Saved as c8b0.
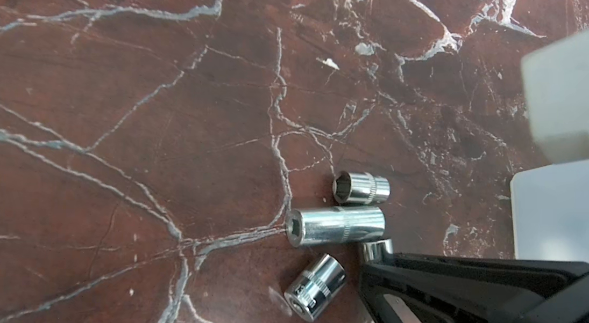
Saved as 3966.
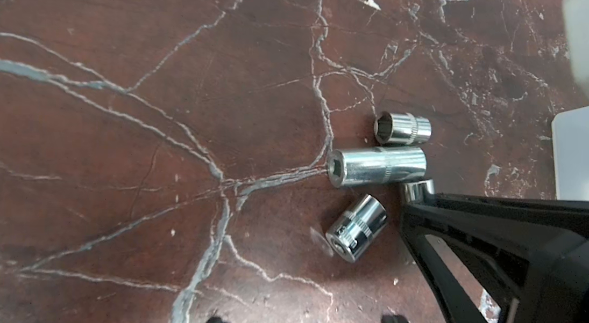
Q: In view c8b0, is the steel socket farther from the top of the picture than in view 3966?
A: yes
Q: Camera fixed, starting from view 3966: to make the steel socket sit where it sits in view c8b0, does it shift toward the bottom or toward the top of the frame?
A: toward the bottom
